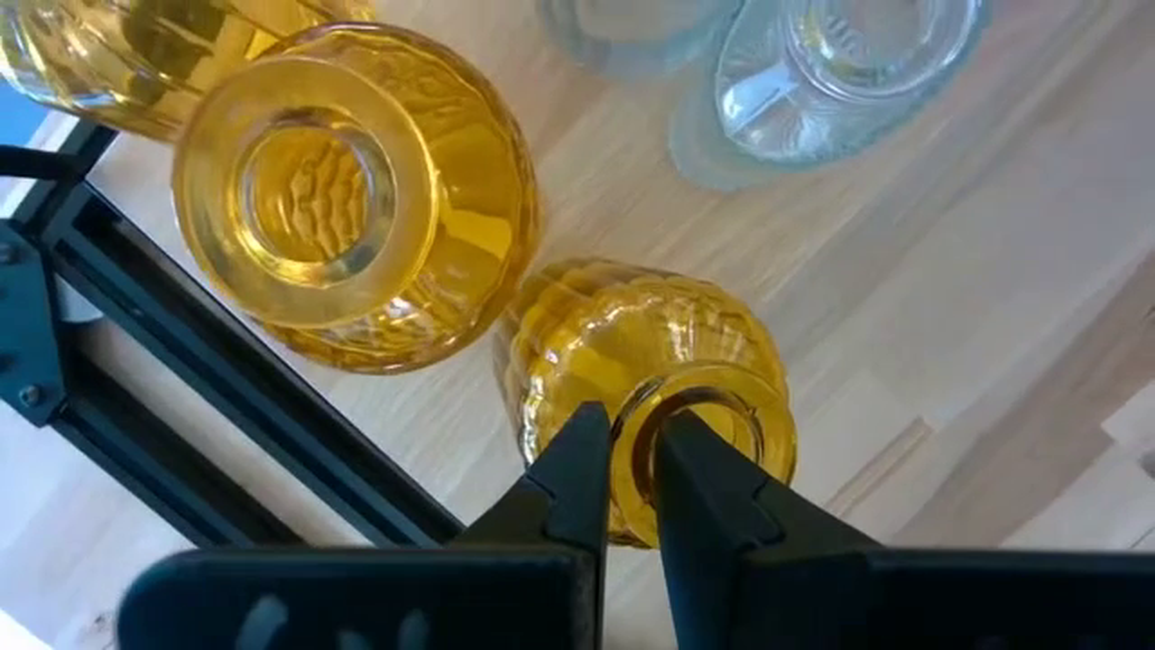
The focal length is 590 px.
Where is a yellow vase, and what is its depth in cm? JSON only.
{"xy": [627, 336], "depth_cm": 11.5}
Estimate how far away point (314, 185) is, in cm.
11.2
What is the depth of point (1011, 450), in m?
0.24
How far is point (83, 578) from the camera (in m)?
0.26
